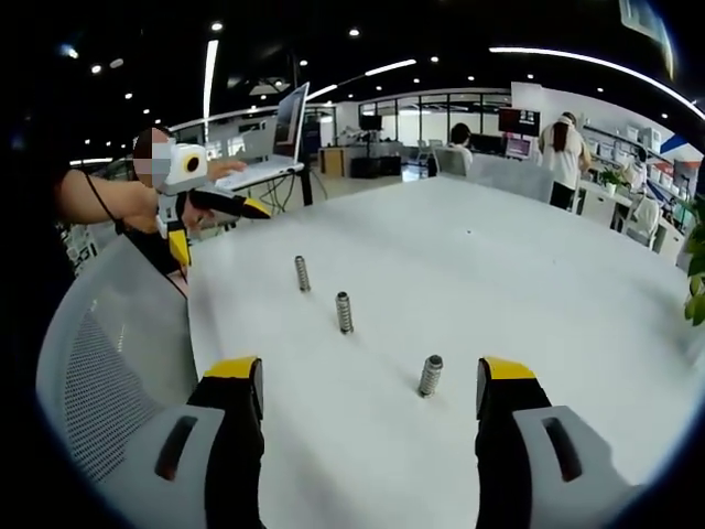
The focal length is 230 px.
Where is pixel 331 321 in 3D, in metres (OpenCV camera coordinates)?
(-0.040, 0.078, 0.296)

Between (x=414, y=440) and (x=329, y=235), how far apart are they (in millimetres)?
458

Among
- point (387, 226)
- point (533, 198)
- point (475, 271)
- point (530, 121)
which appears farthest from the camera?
point (530, 121)

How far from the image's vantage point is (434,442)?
0.149 meters

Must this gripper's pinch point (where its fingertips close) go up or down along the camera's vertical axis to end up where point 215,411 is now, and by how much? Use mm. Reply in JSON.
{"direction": "up", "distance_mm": 17}

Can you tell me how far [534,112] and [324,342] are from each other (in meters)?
3.729

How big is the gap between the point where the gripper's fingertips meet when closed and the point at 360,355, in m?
0.127

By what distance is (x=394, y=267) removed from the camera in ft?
1.327

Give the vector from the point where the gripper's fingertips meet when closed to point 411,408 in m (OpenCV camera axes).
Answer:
(0.042, 0.076, 0.058)

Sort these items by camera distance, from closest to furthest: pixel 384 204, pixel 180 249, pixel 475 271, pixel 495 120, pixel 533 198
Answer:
pixel 180 249
pixel 475 271
pixel 384 204
pixel 533 198
pixel 495 120

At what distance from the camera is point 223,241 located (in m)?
0.559

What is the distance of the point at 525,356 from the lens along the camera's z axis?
21.0 centimetres

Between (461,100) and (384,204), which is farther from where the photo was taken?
(461,100)

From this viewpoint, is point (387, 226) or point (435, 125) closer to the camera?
point (387, 226)

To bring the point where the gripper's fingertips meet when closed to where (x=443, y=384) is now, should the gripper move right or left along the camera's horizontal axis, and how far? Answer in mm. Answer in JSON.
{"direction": "right", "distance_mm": 79}

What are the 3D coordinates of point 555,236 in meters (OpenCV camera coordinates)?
(0.553, -0.071, 0.493)

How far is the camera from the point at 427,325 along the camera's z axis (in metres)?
0.278

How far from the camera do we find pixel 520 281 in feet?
1.106

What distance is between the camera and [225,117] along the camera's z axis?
3.950 m

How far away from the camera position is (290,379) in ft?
0.713

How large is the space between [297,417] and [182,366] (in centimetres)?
19.0

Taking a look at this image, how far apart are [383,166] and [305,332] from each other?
5114mm

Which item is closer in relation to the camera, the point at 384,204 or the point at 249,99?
the point at 384,204

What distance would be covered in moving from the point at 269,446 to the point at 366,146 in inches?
209.12

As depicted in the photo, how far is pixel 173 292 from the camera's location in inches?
12.56

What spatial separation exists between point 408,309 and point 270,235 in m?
0.416

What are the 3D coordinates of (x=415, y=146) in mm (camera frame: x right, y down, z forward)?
(1344, -2862, 5196)
